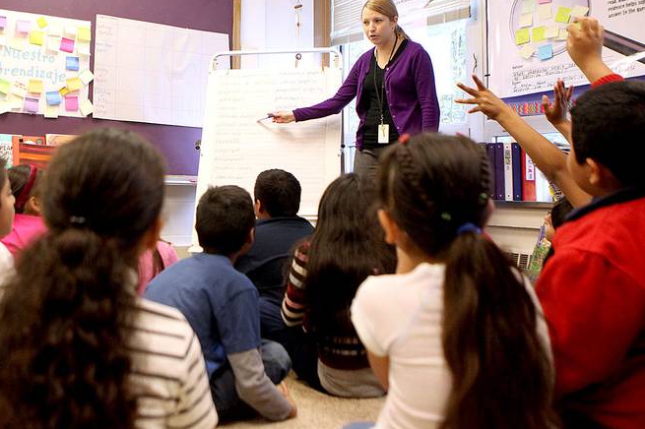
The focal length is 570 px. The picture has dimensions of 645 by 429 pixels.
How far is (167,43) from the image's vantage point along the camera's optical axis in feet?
12.5

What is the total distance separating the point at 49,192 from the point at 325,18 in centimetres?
379

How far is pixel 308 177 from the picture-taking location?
3192mm

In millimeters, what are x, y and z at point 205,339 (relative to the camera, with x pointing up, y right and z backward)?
(-355, -332, -1613)

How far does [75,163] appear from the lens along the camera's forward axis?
77cm

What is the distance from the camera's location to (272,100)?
330 cm

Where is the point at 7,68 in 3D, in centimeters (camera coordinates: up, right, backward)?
(89, -192, -341)

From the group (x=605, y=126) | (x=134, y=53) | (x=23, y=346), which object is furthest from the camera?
(x=134, y=53)

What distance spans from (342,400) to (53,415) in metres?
1.34

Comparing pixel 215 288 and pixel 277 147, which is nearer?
pixel 215 288

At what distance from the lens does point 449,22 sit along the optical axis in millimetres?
3535

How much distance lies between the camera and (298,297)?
1.83 meters

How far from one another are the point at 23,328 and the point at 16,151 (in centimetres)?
301

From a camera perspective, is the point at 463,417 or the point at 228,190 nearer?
the point at 463,417

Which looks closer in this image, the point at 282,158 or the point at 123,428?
the point at 123,428

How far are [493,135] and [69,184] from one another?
9.36 ft

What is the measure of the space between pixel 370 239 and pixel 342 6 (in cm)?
293

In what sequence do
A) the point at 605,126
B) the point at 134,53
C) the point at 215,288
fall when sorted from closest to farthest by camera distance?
the point at 605,126
the point at 215,288
the point at 134,53

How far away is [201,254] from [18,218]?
71cm

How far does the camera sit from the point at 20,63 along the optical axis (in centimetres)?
345

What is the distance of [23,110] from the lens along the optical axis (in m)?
3.45

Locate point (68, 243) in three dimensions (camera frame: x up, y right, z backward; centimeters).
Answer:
(-4, -33, -74)

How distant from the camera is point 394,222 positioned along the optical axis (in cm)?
96
